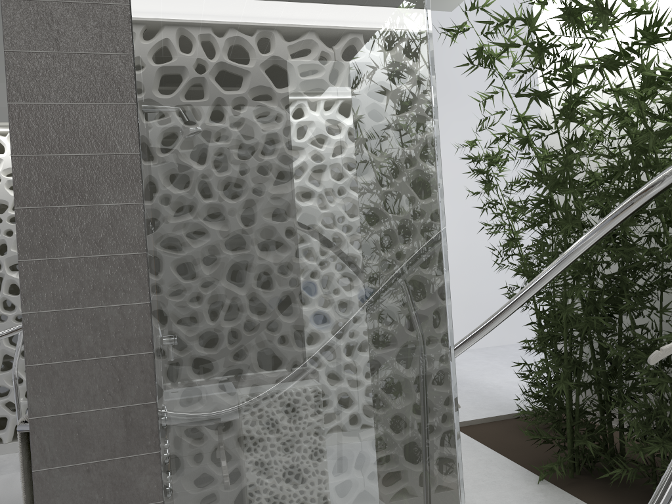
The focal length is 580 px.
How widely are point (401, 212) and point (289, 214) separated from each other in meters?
0.35

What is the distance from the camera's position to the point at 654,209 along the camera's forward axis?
3.67 metres

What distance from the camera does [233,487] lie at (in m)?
1.61

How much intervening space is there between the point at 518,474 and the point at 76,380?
3.67 metres

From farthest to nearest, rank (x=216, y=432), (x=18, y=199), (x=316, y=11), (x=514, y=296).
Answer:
(x=514, y=296) > (x=316, y=11) > (x=216, y=432) > (x=18, y=199)

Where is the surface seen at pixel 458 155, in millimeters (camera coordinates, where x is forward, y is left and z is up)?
(9532, -2005, 1575)

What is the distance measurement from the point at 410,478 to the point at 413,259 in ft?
2.17

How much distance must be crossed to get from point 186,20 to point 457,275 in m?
8.30

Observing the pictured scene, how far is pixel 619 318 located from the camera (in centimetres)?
431

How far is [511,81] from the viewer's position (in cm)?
984

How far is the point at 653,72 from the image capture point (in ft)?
11.4

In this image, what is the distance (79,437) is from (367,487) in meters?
0.81

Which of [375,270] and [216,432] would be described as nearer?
[216,432]

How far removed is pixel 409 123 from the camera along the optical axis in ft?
5.83

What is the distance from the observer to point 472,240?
9573 millimetres

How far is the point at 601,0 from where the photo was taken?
3384 millimetres

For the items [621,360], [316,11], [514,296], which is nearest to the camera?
[316,11]

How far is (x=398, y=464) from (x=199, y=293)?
779 millimetres

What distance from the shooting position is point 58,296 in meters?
1.50

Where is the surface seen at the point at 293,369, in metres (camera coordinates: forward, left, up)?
(1.66, 0.12, -0.33)

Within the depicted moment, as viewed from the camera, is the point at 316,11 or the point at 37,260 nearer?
the point at 37,260

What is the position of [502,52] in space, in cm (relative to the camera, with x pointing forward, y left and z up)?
(426, -122, 146)

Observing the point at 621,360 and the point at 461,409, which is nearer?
the point at 621,360
